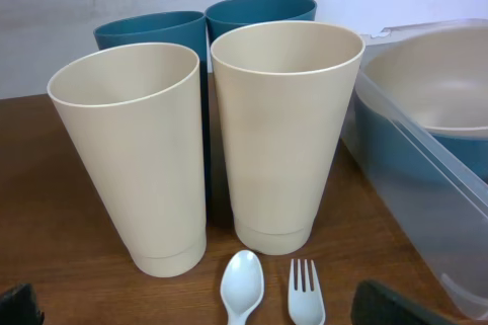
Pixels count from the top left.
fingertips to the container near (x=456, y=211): 7.8 in
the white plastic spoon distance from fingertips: 6.7 in
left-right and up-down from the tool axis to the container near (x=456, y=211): right by 6.4 in, down by 1.4 in
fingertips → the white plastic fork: 7.1 in
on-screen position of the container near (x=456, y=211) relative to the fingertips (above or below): above
